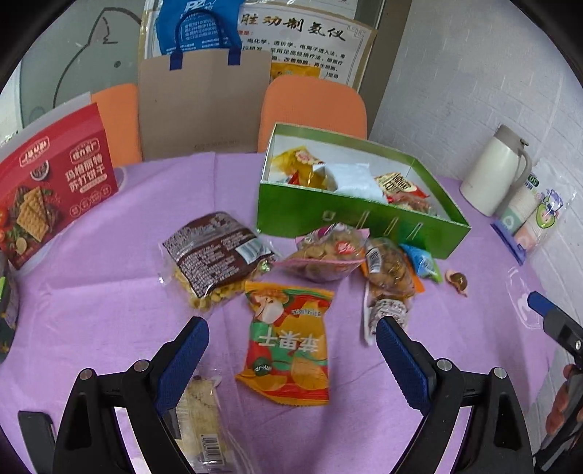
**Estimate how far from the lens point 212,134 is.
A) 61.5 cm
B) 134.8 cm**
A

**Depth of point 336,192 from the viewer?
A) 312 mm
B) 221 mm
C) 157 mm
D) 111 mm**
B

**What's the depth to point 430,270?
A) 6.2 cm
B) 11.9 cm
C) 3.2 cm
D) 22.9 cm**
D

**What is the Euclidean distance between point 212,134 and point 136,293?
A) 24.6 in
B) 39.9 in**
A

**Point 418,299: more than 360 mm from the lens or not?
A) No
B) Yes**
A

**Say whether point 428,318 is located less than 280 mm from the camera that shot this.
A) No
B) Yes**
B

